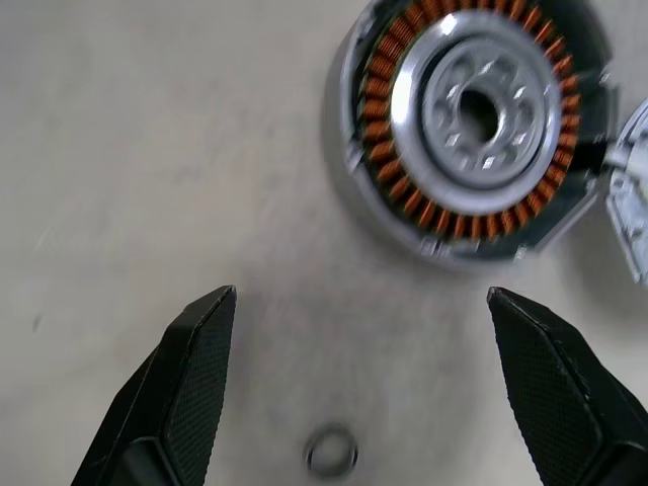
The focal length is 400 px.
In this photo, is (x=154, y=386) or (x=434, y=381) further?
(x=434, y=381)

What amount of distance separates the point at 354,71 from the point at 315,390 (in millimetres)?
91

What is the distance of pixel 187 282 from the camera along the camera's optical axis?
10.8 centimetres

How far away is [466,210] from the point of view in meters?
0.11

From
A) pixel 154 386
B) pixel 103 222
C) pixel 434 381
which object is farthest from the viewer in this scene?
pixel 434 381

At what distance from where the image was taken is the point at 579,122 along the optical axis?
12.5 centimetres

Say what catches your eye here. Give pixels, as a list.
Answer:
- tiny loose ring [332, 452]

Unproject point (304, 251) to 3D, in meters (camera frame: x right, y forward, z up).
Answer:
(-0.004, 0.117, -0.003)

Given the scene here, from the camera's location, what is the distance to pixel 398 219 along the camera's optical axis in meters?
0.11

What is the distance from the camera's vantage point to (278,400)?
11.5 centimetres

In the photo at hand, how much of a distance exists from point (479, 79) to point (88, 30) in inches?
4.19

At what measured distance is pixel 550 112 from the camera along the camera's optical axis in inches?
4.71

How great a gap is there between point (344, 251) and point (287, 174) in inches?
1.12

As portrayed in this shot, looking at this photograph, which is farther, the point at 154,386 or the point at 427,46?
the point at 427,46

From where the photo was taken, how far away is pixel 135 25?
0.337 feet

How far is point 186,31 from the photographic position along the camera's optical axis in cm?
10.6

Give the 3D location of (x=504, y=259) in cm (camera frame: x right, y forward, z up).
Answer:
(5.6, 12.0, -0.5)

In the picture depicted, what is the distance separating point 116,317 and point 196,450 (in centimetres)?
4.8
